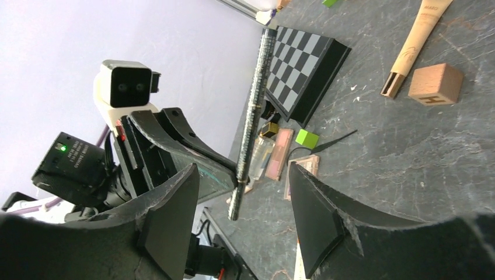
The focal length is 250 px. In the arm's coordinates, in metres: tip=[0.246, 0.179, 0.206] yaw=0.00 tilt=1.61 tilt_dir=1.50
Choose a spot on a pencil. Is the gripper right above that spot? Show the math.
Pencil: at (255, 99)
Spot straight below the gripper: (443, 234)
Gap right in the picture ~ 0.019 m (as if seen from straight overhead; perspective puts the point's pixel left of the landing spot)
Gap up in the picture ~ 0.044 m
Picture right, in the arm's axes = (cos(yaw), sin(yaw)) = (cos(0.00), sin(0.00)) = (1.000, 0.000)
Picture up, in the arm's axes = (-sin(yaw), cos(yaw)) = (0.000, 1.000)
Move = gap right * picture right + gap up * picture up = 0.019 * (1.000, 0.000) + 0.044 * (0.000, 1.000) = (0.019, 0.044) m
Target = tip + move = (0.246, 0.179) + (0.019, 0.044) = (0.265, 0.223) m
Distance to move = sqrt(0.019**2 + 0.044**2) = 0.048 m
Lined up (within 0.02 m)? 0.048 >= 0.02, so no
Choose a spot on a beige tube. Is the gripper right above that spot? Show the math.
Beige tube: at (414, 41)
Spot straight below the gripper: (443, 234)
Gap right in the picture ~ 0.085 m (as if seen from straight overhead; perspective puts the point's pixel left of the landing spot)
Gap up in the picture ~ 0.192 m
Picture right, in the arm's axes = (cos(yaw), sin(yaw)) = (cos(0.00), sin(0.00)) = (1.000, 0.000)
Picture up, in the arm's axes = (-sin(yaw), cos(yaw)) = (0.000, 1.000)
Move = gap right * picture right + gap up * picture up = 0.085 * (1.000, 0.000) + 0.192 * (0.000, 1.000) = (0.085, 0.192) m
Target = tip + move = (0.246, 0.179) + (0.085, 0.192) = (0.331, 0.371) m
Distance to move = sqrt(0.085**2 + 0.192**2) = 0.210 m
Lined up (within 0.02 m)? 0.210 >= 0.02, so no
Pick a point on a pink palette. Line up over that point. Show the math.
Pink palette: at (279, 154)
Spot straight below the gripper: (443, 234)
Gap right in the picture ~ -0.206 m
Gap up in the picture ~ 0.243 m
Picture right, in the arm's axes = (cos(yaw), sin(yaw)) = (cos(0.00), sin(0.00)) = (1.000, 0.000)
Picture up, in the arm's axes = (-sin(yaw), cos(yaw)) = (0.000, 1.000)
Move = gap right * picture right + gap up * picture up = -0.206 * (1.000, 0.000) + 0.243 * (0.000, 1.000) = (-0.206, 0.243) m
Target = tip + move = (0.246, 0.179) + (-0.206, 0.243) = (0.040, 0.422) m
Distance to move = sqrt((-0.206)**2 + 0.243**2) = 0.319 m
Already lined up (within 0.02 m)? 0.319 >= 0.02, so no
